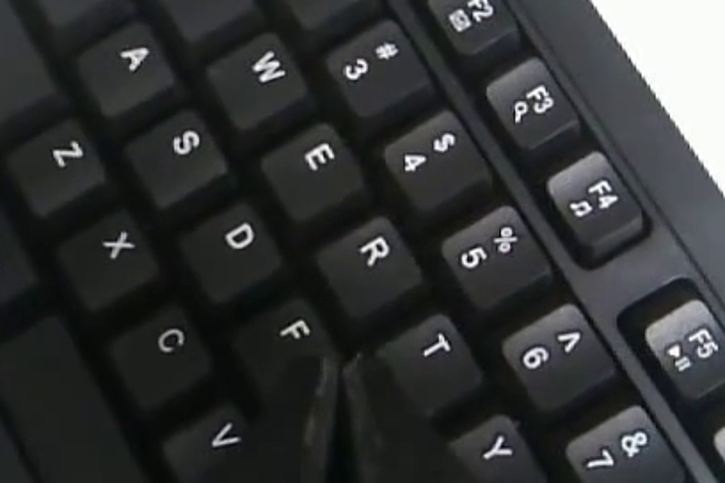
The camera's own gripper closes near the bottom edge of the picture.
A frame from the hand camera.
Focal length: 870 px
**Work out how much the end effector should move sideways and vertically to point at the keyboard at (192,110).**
2.5 centimetres to the left; 3.8 centimetres up

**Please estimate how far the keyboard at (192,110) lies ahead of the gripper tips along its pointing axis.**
5.0 centimetres

